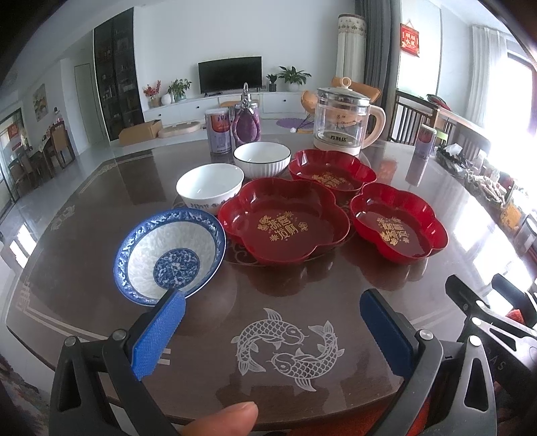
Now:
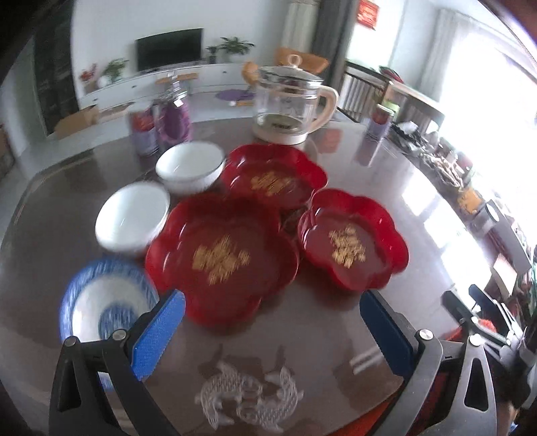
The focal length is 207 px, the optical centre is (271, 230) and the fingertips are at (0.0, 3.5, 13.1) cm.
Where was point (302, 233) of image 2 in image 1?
[355, 213]
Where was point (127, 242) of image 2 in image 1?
[204, 198]
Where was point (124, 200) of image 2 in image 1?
[203, 173]
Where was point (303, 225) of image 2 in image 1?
[355, 208]
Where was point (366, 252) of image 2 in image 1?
[410, 237]
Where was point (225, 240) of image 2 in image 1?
[287, 214]
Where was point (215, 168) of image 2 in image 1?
[284, 158]
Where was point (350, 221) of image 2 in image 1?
[395, 213]
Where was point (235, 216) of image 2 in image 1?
[297, 196]
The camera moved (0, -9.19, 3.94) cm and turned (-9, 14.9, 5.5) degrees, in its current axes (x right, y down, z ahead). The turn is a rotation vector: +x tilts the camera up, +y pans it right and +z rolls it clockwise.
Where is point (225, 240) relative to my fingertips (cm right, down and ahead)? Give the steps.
Same point in image 1: (287, 214)
Lens distortion: small
Without the rotation = (287, 214) rotated by (9, -14.9, -5.5) degrees = (229, 181)
Disparity in y = 181 - 240 = -59 px
Pixels from centre = 181 - 230 = -49 px
Depth = (focal length * move down - pixels from centre * move ahead) / disparity = (207 * (-9.19) - (-49) * 3.94) / (-59) = (-1902.33 - (-193.06)) / (-59) = -1709.27 / (-59) = 29.0 cm
Right of the camera = (x - centre x) * depth / focal length = (225 - 271) * 29.0 / 207 = -6.4 cm
Down from the camera = (y - centre y) * depth / focal length = (240 - 230) * 29.0 / 207 = 1.4 cm
Offset = (right, down, depth) - fingertips = (-6.4, 1.4, 29.0) - (0.0, 3.5, 13.1) = (-6.4, -2.1, 15.9) cm
Between the fingers? no
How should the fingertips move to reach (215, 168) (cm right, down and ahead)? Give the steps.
Same point in image 1: (284, 158)
Lens distortion: small
Without the rotation = (284, 158) rotated by (9, -14.9, -5.5) degrees = (219, 118)
Disparity in y = 118 - 168 = -50 px
Pixels from centre = 118 - 230 = -112 px
Depth = (focal length * move down - pixels from centre * move ahead) / disparity = (207 * (-9.19) - (-112) * 3.94) / (-50) = (-1902.33 - (-441.28)) / (-50) = -1461.05 / (-50) = 29.2 cm
Right of the camera ~ -8.3 cm
Down from the camera ~ -9.3 cm
Offset = (right, down, depth) - fingertips = (-8.3, -9.3, 29.2) - (0.0, 3.5, 13.1) = (-8.3, -12.8, 16.1) cm
Between the fingers? no
